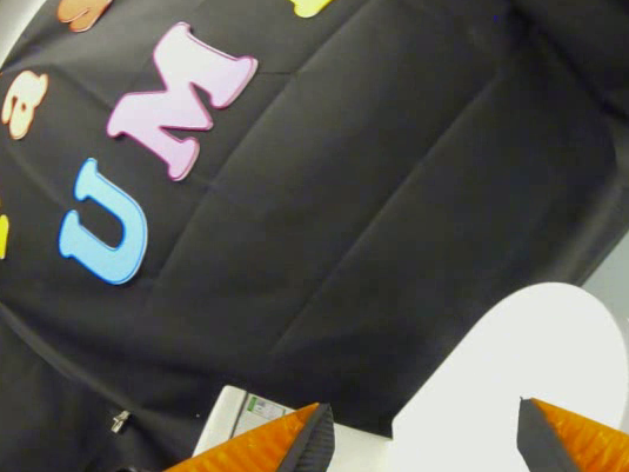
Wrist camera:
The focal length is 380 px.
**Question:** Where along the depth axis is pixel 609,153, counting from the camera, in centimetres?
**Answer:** 77.6 cm.

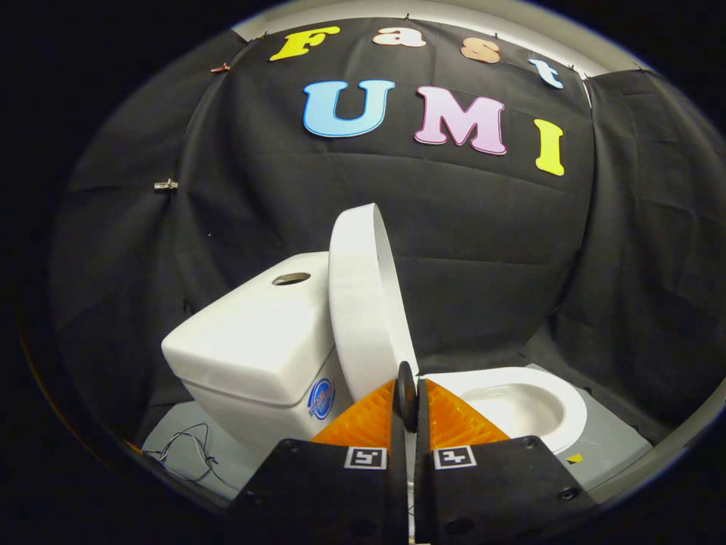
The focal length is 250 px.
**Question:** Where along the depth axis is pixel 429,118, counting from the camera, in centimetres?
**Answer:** 69.9 cm.

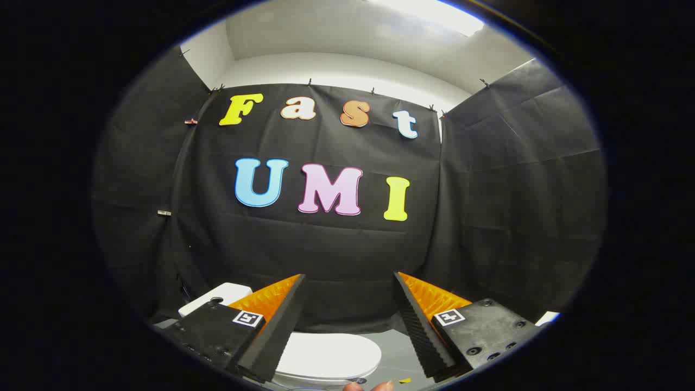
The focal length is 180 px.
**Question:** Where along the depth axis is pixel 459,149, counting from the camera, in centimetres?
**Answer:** 105.2 cm.

